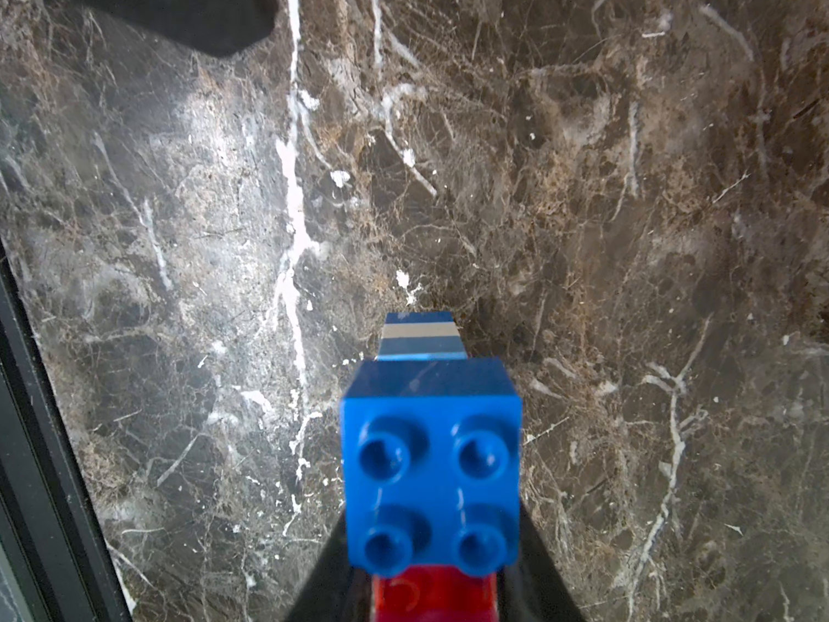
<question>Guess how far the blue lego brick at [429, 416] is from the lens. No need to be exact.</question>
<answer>Depth: 6 cm.</answer>
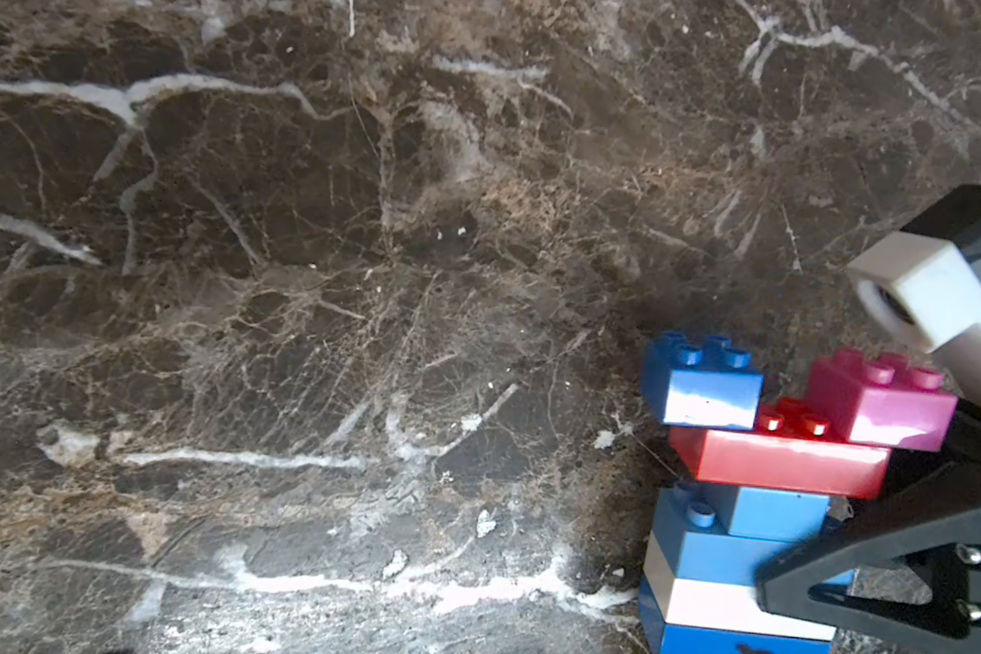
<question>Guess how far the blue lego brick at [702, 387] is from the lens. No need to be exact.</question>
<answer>Depth: 20 cm.</answer>
